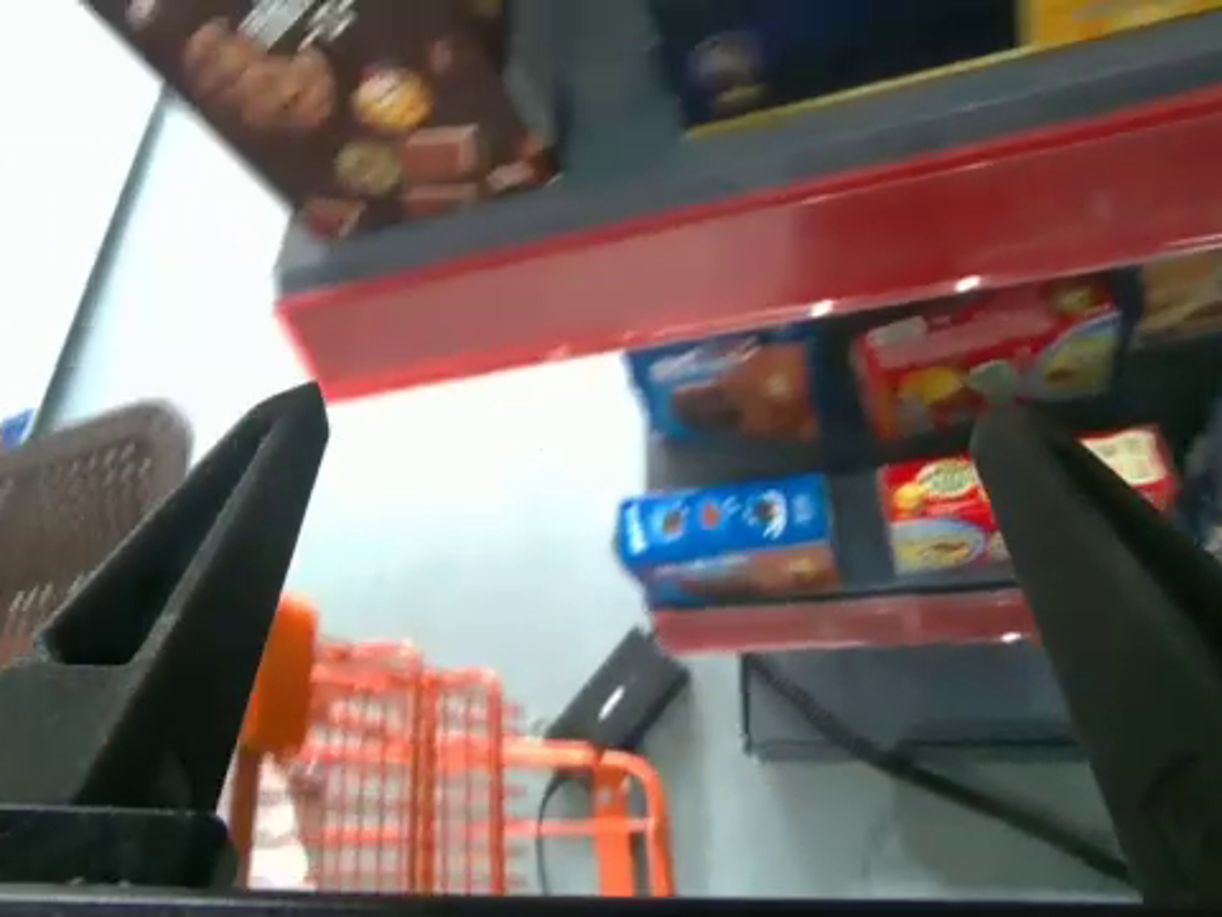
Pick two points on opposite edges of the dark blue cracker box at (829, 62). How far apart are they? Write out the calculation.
Actual size ≈ 7.2 cm
Endpoints: (660, 62), (955, 62)
Size in the image = 955 − 660 = 295 px
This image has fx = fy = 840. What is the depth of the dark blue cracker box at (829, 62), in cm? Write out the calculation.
Distance = focal length × actual size ÷ size in the image = 840 × 7.2 ÷ 295 = 20.5 cm
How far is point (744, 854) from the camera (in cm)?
90.2
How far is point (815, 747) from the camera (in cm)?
88.4
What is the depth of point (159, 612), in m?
0.089
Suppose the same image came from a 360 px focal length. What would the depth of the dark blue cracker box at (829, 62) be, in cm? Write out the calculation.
Distance = focal length × actual size ÷ size in the image = 360 × 7.2 ÷ 295 = 8.8 cm
